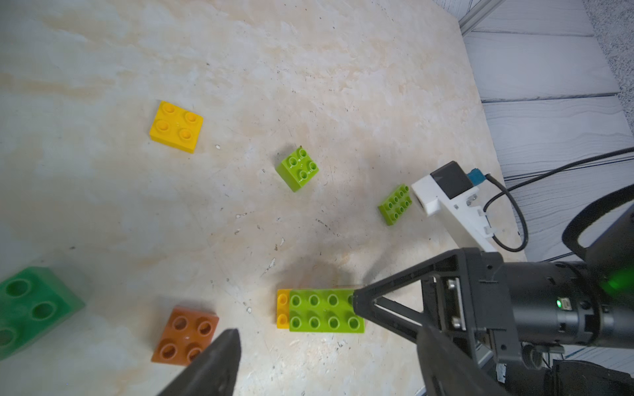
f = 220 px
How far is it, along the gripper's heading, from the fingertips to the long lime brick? Close to 7.3 cm.
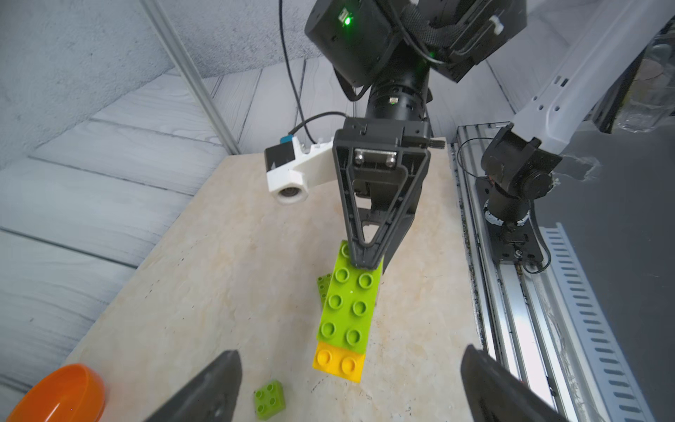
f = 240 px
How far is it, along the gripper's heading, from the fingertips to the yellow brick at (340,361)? Close to 3.3 cm.
